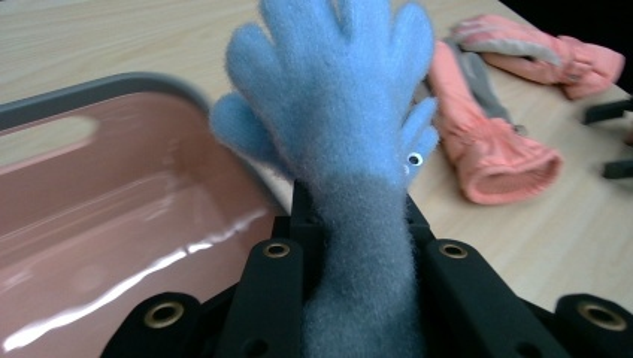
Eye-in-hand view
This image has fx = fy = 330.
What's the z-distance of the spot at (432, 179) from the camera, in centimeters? 29.9 centimeters
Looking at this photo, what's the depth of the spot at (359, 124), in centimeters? 8.3 centimeters
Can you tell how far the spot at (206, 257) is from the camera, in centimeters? 22.2 centimeters
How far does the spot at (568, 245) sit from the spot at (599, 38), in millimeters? 468 millimeters
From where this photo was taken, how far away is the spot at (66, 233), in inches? 8.2 inches
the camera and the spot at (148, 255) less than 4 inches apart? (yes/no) no
